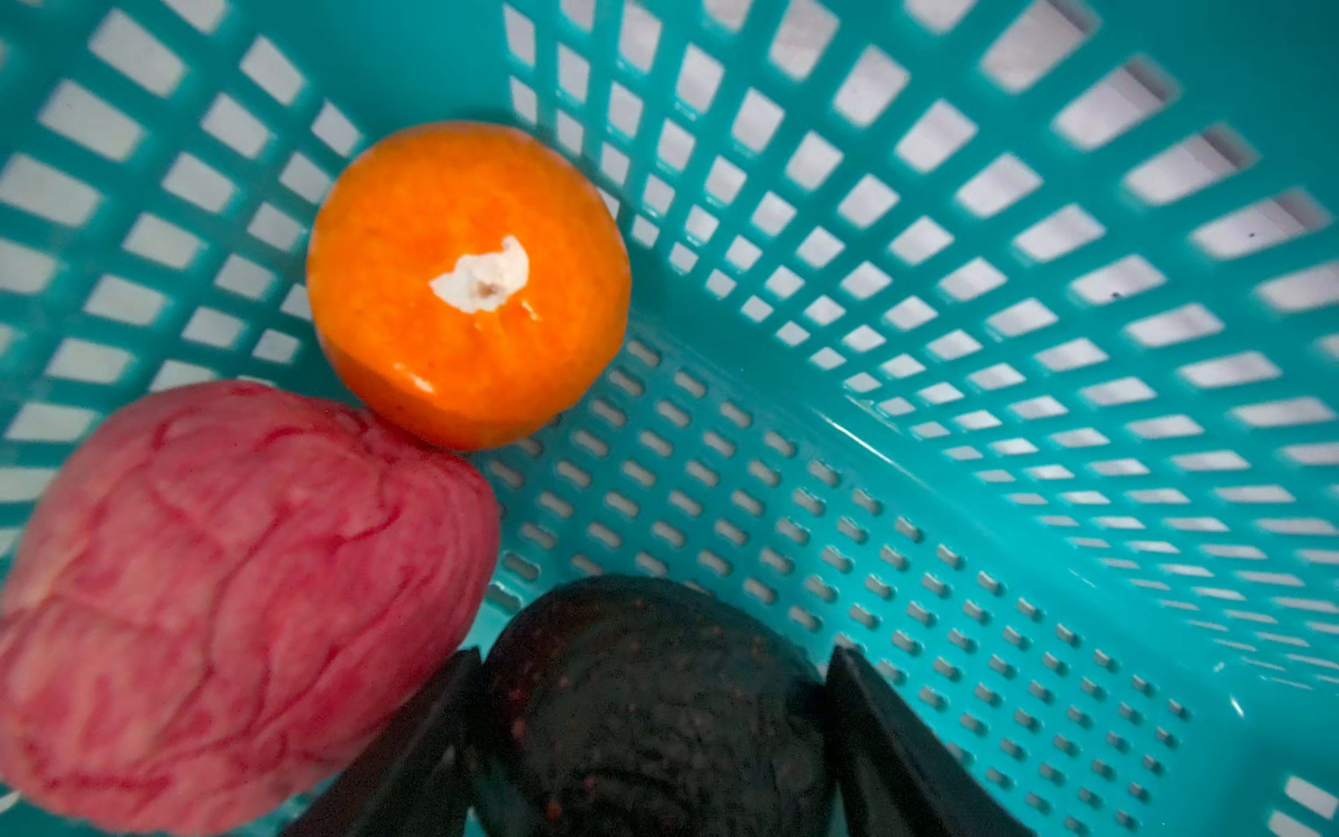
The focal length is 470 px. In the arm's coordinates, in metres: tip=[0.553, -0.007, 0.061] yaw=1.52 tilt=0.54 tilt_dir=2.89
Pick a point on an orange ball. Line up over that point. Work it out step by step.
Orange ball: at (467, 282)
Going straight down, the gripper lands at: (653, 684)
Error right in the picture ≈ -0.034 m
Error up in the picture ≈ 0.072 m
Picture right, in the arm's axes = (cos(yaw), sin(yaw)) = (cos(1.52), sin(1.52)) = (0.051, 0.999)
Picture up, in the arm's axes = (-sin(yaw), cos(yaw)) = (-0.999, 0.051)
Move = error right × picture right + error up × picture up = -0.034 × (0.051, 0.999) + 0.072 × (-0.999, 0.051) = (-0.074, -0.030) m
Goal = tip + move = (0.553, -0.007) + (-0.074, -0.030) = (0.479, -0.037) m
Length of the move = √((-0.074)² + (-0.030)²) = 0.080 m
Lined up to begin with (within 0.02 m)? 0.080 ≥ 0.02, so no
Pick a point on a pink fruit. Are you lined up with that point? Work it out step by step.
Pink fruit: at (231, 602)
Going straight down, the gripper lands at: (653, 684)
Error right in the picture ≈ -0.061 m
Error up in the picture ≈ 0.025 m
Picture right, in the arm's axes = (cos(yaw), sin(yaw)) = (cos(1.52), sin(1.52)) = (0.051, 0.999)
Picture up, in the arm's axes = (-sin(yaw), cos(yaw)) = (-0.999, 0.051)
Move = error right × picture right + error up × picture up = -0.061 × (0.051, 0.999) + 0.025 × (-0.999, 0.051) = (-0.028, -0.060) m
Goal = tip + move = (0.553, -0.007) + (-0.028, -0.060) = (0.525, -0.067) m
Length of the move = √((-0.028)² + (-0.060)²) = 0.066 m
Lined up (within 0.02 m)? 0.066 ≥ 0.02, so no
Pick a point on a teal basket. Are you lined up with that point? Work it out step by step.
Teal basket: at (941, 290)
Going straight down, the gripper lands at: (653, 684)
Error right in the picture ≈ 0.049 m
Error up in the picture ≈ 0.070 m
Picture right, in the arm's axes = (cos(yaw), sin(yaw)) = (cos(1.52), sin(1.52)) = (0.051, 0.999)
Picture up, in the arm's axes = (-sin(yaw), cos(yaw)) = (-0.999, 0.051)
Move = error right × picture right + error up × picture up = 0.049 × (0.051, 0.999) + 0.070 × (-0.999, 0.051) = (-0.067, 0.053) m
Goal = tip + move = (0.553, -0.007) + (-0.067, 0.053) = (0.486, 0.046) m
Length of the move = √((-0.067)² + 0.053²) = 0.085 m
Lined up (within 0.02 m)? 0.085 ≥ 0.02, so no
